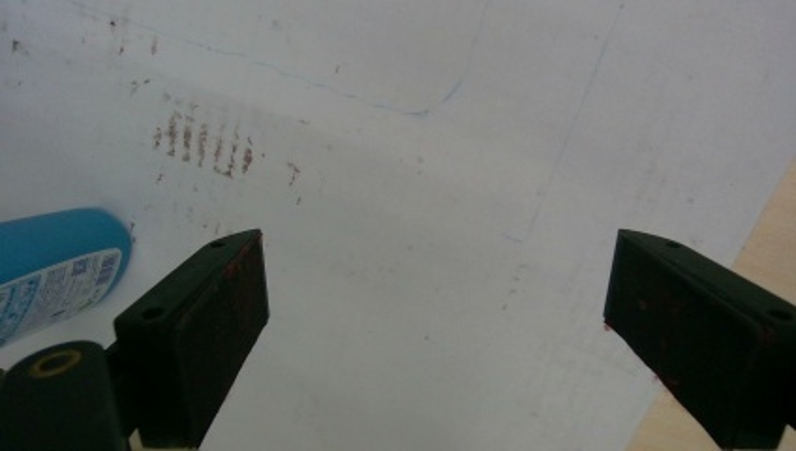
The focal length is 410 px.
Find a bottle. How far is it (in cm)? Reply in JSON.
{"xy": [64, 248], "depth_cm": 24.8}
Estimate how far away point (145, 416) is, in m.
0.065
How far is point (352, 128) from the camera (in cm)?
26.4
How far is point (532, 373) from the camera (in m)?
0.281
